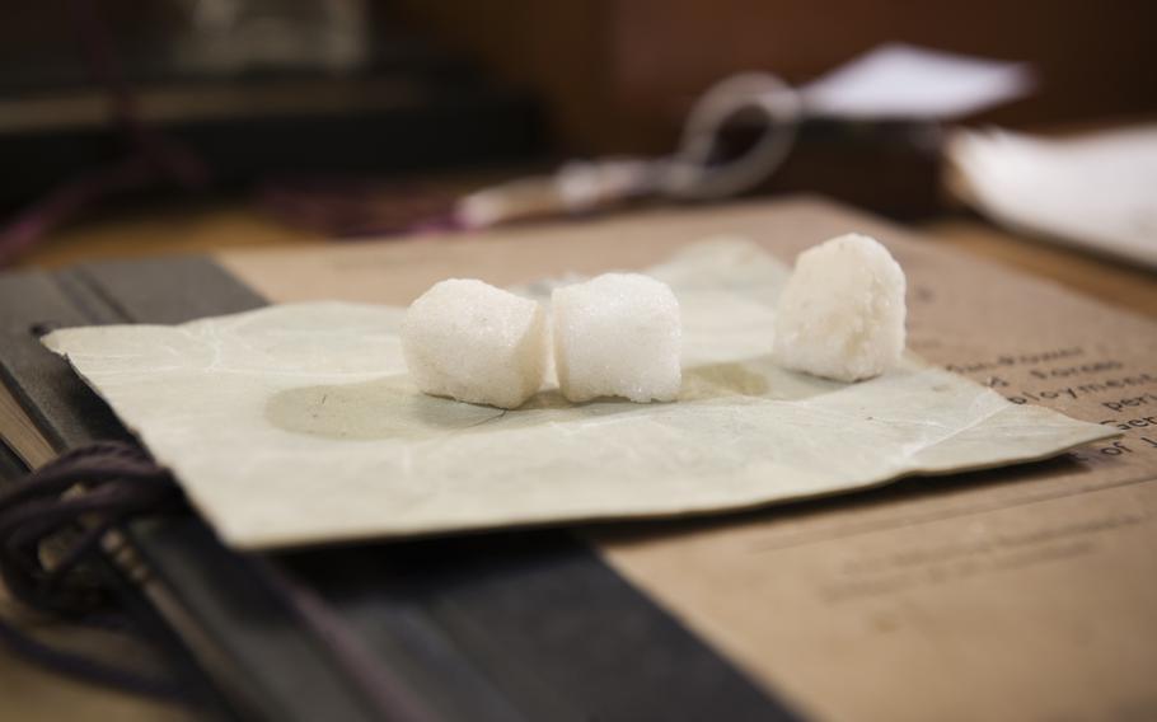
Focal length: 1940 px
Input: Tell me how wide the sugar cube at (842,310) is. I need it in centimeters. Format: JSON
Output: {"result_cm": 1.5}
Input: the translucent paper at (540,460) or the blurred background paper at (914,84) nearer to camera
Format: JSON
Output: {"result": "translucent paper"}
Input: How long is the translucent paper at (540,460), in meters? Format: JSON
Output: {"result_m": 0.116}
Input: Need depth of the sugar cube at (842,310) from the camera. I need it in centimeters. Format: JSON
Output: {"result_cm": 23.0}
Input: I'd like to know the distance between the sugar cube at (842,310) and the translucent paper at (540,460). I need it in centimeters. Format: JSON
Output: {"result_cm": 4.8}
